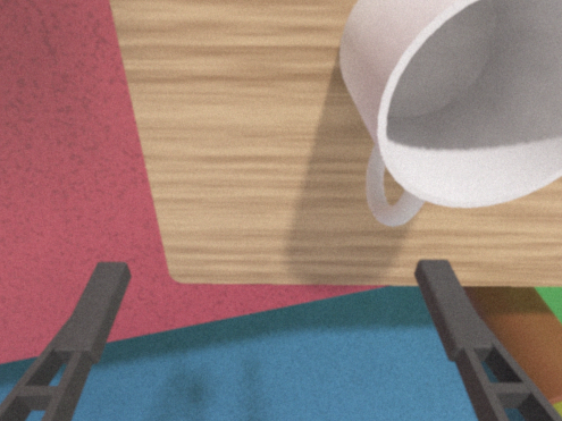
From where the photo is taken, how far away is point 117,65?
203mm

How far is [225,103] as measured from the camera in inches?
8.55

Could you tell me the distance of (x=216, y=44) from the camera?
19.6 centimetres

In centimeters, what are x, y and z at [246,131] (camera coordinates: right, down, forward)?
(-2.2, -5.1, 22.9)

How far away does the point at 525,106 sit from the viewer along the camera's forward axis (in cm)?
16.9

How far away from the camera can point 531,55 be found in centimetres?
16.7

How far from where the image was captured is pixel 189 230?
279 mm

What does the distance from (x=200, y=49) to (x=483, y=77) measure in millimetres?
158

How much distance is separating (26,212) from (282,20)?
0.23 metres

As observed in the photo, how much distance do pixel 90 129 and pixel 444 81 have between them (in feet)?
0.72

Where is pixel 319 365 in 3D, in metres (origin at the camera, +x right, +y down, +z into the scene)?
(0.064, 0.265, 0.641)

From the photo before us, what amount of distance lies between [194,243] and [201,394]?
48.8 centimetres

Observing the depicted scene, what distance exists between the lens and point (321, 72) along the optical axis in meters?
0.21

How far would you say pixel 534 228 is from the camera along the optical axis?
0.930ft
